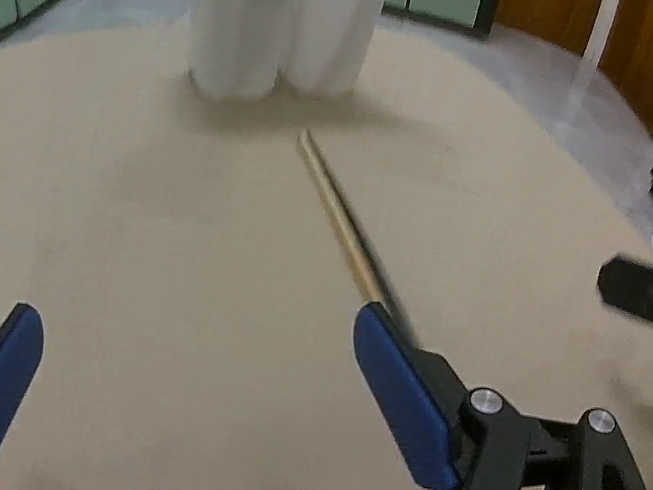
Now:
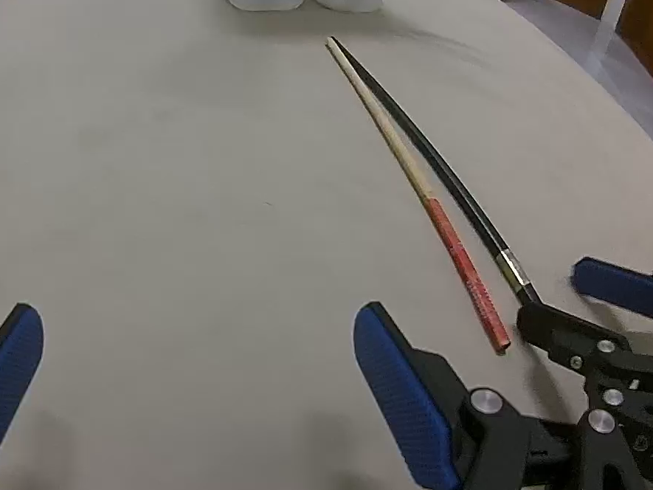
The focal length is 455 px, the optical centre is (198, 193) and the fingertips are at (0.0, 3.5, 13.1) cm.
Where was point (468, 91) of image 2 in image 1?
[439, 185]
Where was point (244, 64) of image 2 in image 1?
[210, 168]
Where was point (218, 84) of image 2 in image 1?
[183, 190]
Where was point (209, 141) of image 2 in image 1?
[172, 259]
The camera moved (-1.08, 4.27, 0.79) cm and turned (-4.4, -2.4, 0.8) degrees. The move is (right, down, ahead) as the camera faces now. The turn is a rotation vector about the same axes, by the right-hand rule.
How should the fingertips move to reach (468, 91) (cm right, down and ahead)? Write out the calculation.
In image 1: (439, 185)
Lens distortion: too large to triangulate
Depth by eye ≈ 26.7 cm
Right of the camera ≈ 18.6 cm
Down from the camera ≈ -7.0 cm
Offset = (right, down, depth) - fingertips = (18.6, -7.0, 26.7) - (0.0, 3.5, 13.1) = (18.6, -10.5, 13.6) cm
Between the fingers? no
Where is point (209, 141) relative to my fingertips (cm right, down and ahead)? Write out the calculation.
In image 1: (172, 259)
Lens distortion: small
Without the rotation = (172, 259) rotated by (4.4, 2.4, -0.8) degrees = (192, 224)
Parallax in y = 224 - 141 = 83 px
Pixels from centre = 224 - 193 = 31 px
Depth = (focal length × move down - pixels from centre × move ahead) / parallax = (455 × 4.27 - 31 × 0.79) / 83 = (1942.85 - 24.49) / 83 = 1918.36 / 83 = 23.1 cm
Right of the camera = (x - centre x) × depth / focal length = (209 - 198) × 23.1 / 455 = 0.6 cm
Down from the camera = (y - centre y) × depth / focal length = (141 - 193) × 23.1 / 455 = -2.6 cm
Offset = (right, down, depth) - fingertips = (0.6, -2.6, 23.1) - (0.0, 3.5, 13.1) = (0.6, -6.1, 10.0) cm
Between the fingers? no
